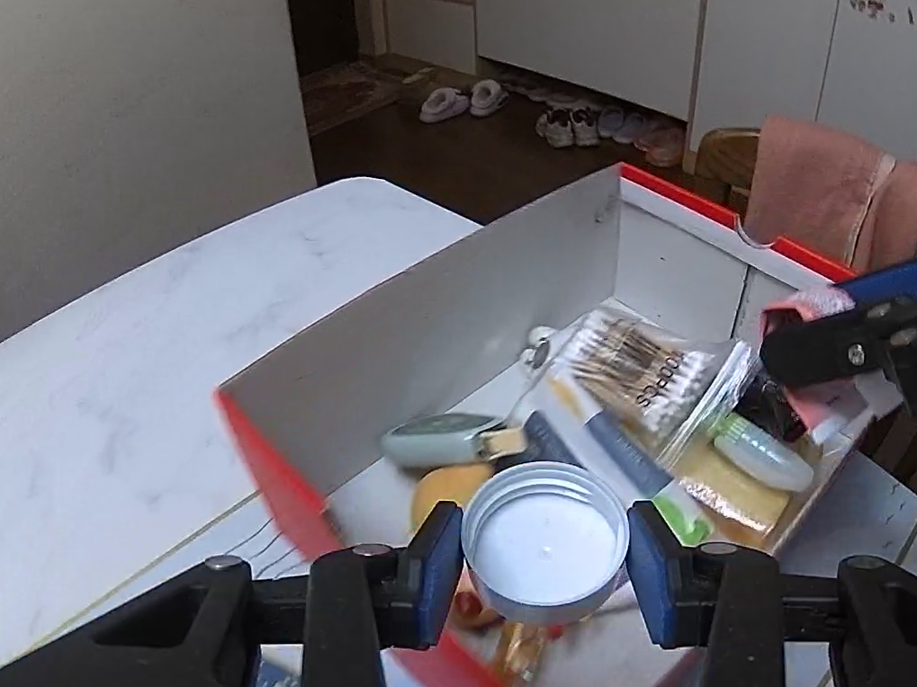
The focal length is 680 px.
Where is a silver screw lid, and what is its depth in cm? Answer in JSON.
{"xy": [543, 548], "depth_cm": 15.2}
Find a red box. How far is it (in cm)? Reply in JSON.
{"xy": [281, 486], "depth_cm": 25.3}
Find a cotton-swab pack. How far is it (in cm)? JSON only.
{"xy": [640, 369], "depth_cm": 34.5}
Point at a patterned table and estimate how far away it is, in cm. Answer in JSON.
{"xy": [55, 387], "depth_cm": 41.3}
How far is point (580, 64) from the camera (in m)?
2.253
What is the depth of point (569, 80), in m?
2.330
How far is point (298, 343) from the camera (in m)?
0.294
